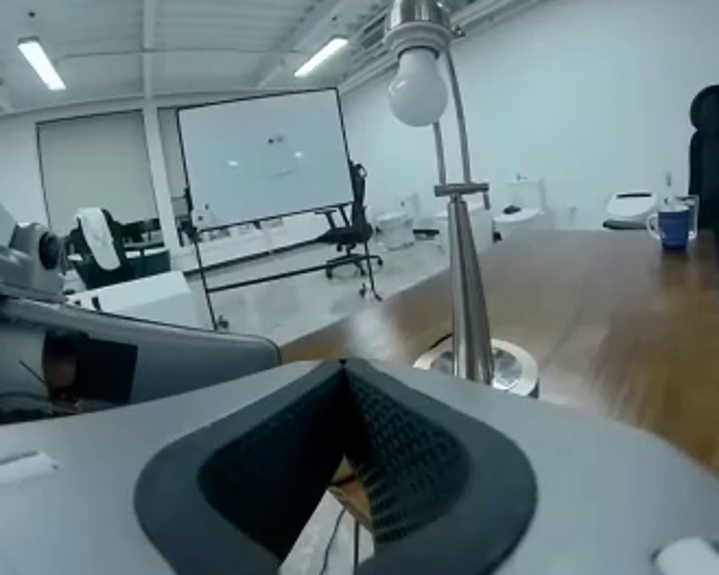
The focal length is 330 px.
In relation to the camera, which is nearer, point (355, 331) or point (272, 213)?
point (355, 331)

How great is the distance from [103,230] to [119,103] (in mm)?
1959

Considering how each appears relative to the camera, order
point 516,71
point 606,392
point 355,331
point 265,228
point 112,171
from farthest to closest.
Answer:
point 265,228
point 112,171
point 516,71
point 355,331
point 606,392

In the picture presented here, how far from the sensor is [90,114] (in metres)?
2.99

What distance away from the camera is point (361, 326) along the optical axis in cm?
65.2

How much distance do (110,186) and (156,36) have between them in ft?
6.55

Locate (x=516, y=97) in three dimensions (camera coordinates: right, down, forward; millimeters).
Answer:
(1605, -1785, 2711)

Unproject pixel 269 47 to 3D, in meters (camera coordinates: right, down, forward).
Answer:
(-1.071, -2.765, 3.085)

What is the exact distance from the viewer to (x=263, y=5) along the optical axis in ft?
7.30

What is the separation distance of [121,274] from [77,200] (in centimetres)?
166.2

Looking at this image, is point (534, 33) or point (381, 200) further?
point (381, 200)

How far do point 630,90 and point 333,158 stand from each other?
2.53 m

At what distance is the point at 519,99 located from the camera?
2704 millimetres

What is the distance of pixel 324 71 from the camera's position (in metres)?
3.71

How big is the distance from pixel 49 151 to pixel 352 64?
163.52 inches

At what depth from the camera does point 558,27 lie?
6.905 ft

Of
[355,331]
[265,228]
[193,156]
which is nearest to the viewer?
[355,331]

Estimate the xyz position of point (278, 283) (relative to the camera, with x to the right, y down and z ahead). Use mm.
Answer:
(-821, -27, 3362)

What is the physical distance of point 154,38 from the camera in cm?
215.1

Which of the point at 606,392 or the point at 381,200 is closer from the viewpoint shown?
the point at 606,392

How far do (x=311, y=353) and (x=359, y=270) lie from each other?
2.86 m

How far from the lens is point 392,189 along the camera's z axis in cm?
444.7

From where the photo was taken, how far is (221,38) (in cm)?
262.8
